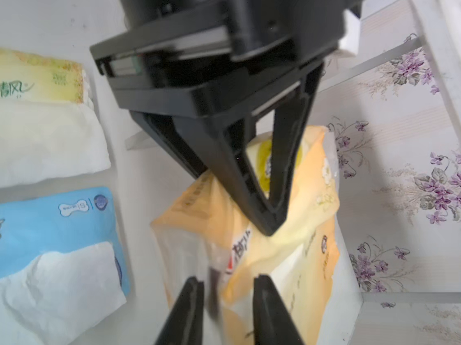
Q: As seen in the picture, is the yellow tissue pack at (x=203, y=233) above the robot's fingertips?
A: Yes.
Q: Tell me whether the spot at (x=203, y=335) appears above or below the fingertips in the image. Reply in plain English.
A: The spot at (x=203, y=335) appears below the fingertips in the image.
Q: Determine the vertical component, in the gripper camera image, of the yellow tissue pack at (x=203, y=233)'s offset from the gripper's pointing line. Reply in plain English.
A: About 10 millimeters up.
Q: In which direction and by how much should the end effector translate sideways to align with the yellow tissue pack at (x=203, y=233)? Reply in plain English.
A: Should be 9 millimeters left.
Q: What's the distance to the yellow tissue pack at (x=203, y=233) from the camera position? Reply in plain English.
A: The camera is 104 millimeters from the yellow tissue pack at (x=203, y=233).
